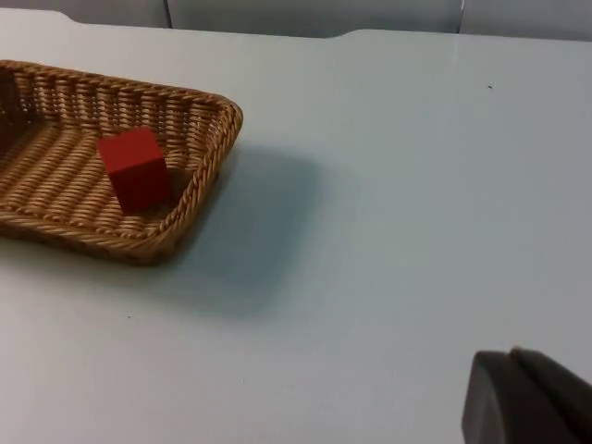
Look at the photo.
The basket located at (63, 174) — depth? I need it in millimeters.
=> The camera is 562 mm from the basket located at (63, 174).
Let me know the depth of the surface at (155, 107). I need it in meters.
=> Approximately 0.572 m.
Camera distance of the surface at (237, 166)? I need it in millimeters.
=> 577 mm or so.
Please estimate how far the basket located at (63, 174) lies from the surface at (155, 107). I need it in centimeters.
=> Estimated: 11.3 cm.
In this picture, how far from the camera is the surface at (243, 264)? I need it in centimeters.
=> Close to 49.0 cm.
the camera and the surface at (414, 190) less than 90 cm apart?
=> Yes
